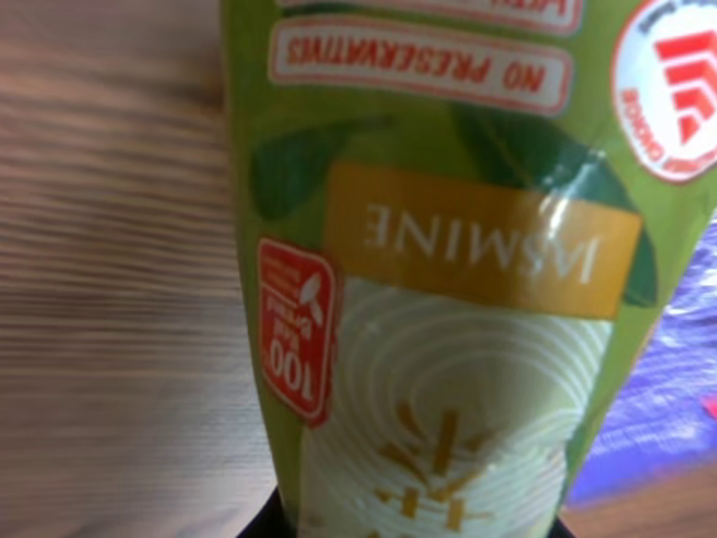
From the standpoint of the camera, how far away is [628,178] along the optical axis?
51mm

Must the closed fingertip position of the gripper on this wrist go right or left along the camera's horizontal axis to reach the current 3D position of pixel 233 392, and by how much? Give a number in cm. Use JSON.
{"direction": "left", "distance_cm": 5.2}

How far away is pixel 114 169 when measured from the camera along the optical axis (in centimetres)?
15.4

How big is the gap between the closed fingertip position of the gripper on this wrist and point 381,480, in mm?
41

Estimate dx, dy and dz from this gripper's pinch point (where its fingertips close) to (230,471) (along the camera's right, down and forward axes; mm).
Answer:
(-55, 45, 97)

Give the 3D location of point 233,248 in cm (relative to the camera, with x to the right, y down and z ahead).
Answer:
(-4.1, -0.7, 16.6)

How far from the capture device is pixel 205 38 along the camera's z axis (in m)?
0.146

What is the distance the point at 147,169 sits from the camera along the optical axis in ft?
0.508

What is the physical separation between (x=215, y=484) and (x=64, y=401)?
6.3 centimetres

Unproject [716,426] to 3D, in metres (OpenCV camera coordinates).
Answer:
(0.116, 0.051, 0.148)

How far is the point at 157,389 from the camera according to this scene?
177mm

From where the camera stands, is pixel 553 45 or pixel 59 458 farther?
pixel 59 458

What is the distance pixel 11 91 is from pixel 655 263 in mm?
168

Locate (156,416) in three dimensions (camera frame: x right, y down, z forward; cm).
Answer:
(-7.3, 5.3, 18.0)

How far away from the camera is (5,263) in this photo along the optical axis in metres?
0.158

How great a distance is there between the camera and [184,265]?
16.5 centimetres

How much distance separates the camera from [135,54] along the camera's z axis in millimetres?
145

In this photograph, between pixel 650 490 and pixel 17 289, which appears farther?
pixel 650 490

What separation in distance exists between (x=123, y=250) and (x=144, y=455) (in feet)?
0.257

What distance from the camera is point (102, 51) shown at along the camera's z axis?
0.144 meters

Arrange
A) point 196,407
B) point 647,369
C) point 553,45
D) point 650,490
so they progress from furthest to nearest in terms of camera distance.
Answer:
point 650,490
point 196,407
point 647,369
point 553,45

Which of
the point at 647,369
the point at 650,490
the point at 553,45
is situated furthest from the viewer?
the point at 650,490

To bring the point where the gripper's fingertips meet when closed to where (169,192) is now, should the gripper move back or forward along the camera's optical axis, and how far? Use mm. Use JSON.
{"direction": "forward", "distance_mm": 63}

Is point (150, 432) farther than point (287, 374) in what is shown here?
Yes

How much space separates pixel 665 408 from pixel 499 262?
0.421ft

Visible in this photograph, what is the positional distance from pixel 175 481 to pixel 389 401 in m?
0.168

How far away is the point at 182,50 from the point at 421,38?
4.67 inches
